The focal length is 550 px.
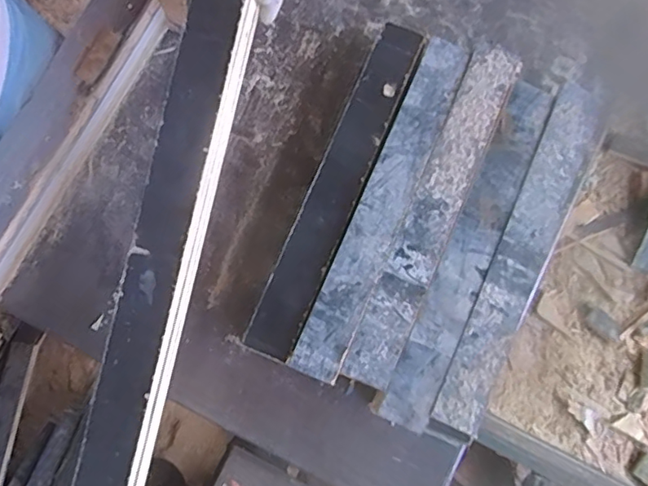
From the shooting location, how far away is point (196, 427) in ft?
3.97

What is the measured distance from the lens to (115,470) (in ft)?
1.50

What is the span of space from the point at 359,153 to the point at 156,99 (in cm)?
24.9

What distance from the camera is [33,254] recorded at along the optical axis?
1.949ft

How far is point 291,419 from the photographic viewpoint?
0.57 m

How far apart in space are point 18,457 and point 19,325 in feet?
0.96

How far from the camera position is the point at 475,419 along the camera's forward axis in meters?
0.53

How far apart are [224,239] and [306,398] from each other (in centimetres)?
19.3

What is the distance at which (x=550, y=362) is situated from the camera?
0.66 m

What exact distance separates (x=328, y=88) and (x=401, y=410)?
36.8 cm

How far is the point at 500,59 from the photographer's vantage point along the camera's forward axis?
59.6 cm

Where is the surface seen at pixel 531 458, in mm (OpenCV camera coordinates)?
(235, 244, 627)

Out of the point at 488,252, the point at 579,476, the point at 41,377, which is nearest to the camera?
the point at 488,252

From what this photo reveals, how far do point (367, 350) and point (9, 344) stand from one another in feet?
3.46

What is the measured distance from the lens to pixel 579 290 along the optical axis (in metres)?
0.68

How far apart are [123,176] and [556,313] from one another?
21.09 inches

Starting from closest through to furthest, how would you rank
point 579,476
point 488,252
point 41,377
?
point 488,252 < point 579,476 < point 41,377

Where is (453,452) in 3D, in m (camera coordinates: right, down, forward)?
(0.132, 0.214, 0.565)

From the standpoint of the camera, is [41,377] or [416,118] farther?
[41,377]

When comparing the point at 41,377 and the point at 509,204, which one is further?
the point at 41,377

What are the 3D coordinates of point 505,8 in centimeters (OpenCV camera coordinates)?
(22.0, -28.5, 67.3)

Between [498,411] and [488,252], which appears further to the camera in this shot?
[498,411]

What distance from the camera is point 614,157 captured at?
0.72 m
